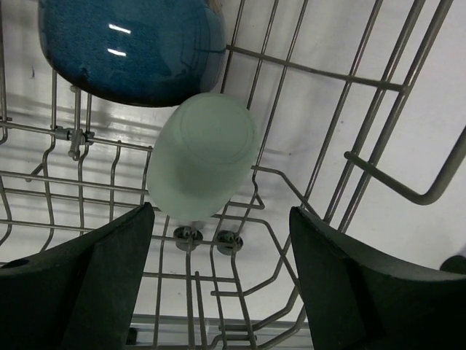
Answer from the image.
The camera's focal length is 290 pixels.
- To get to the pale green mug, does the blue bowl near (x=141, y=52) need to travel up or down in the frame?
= down
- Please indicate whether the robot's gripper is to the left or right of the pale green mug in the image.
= right
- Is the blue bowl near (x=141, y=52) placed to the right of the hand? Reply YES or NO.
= NO
